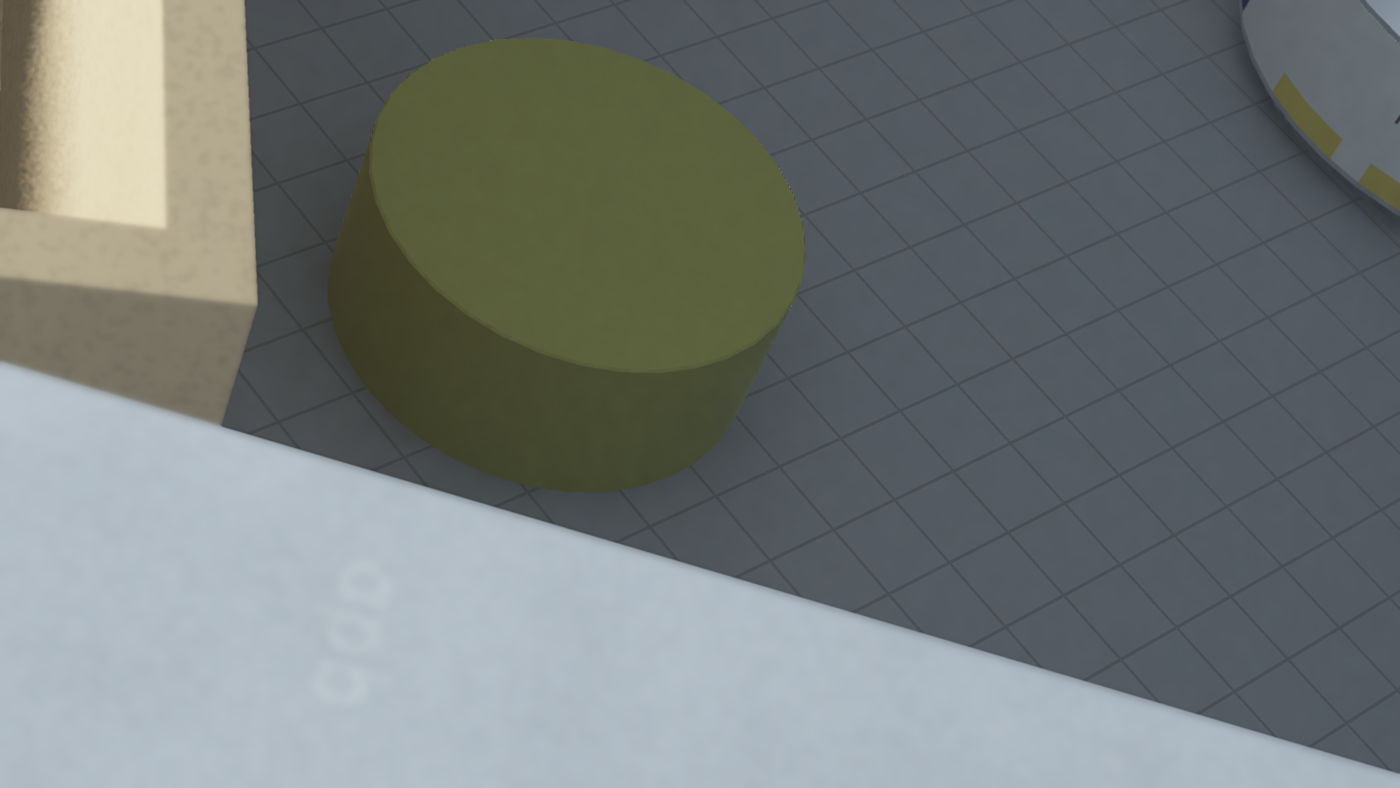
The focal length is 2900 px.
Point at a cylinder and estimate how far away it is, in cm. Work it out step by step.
Pixel: (563, 264)
Opposite edges: (351, 195), (775, 337)
Apparent size = sqrt((775 - 351)^2 + (337 - 195)^2) = 447 px
Physical size ≈ 5.8 cm
Depth = focal length * physical size / apparent size = 2900 * 5.8 / 447 = 37.6 cm
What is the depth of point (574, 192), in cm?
38.1
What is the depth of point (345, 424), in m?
0.376
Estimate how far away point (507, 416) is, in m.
0.370
